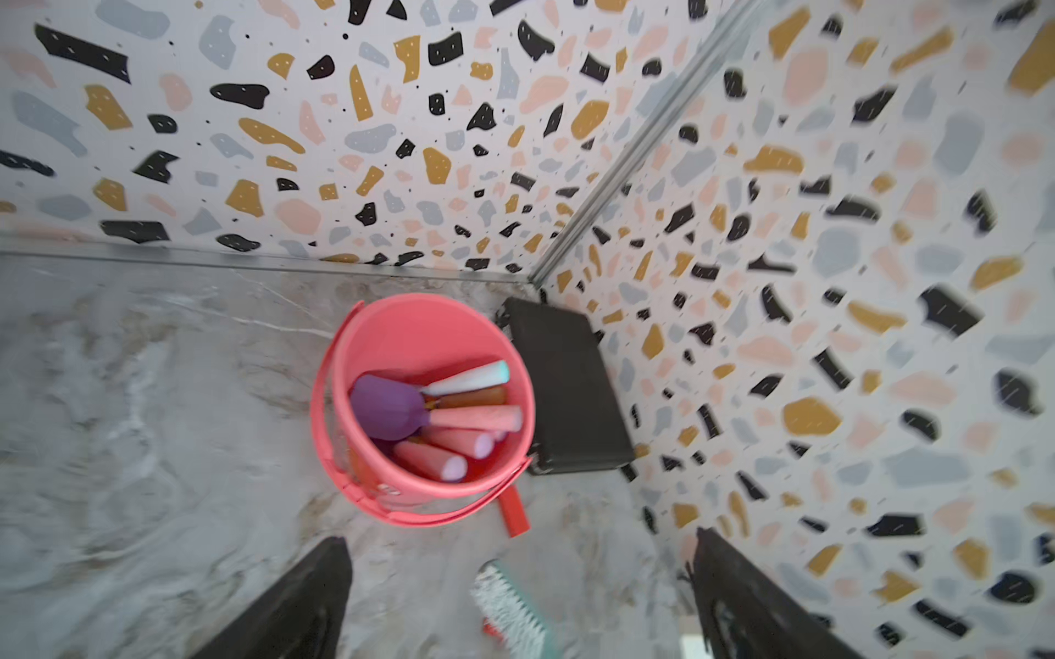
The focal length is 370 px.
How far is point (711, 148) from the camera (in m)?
0.61
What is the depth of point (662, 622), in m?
0.58
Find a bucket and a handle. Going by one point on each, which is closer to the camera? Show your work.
Bucket: at (415, 337), depth ≈ 44.9 cm
Handle: at (408, 520), depth ≈ 37.0 cm
Comparison: 37.0 < 44.9
Closer: handle
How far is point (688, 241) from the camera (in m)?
0.64
